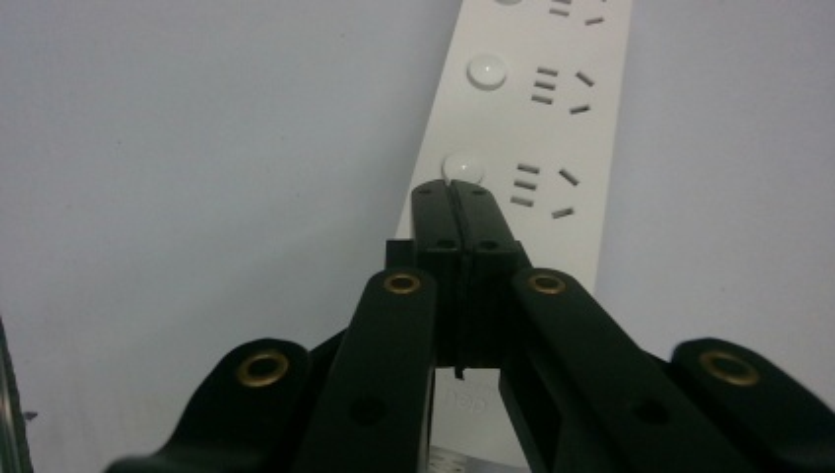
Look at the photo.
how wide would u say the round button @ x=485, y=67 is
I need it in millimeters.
15 mm
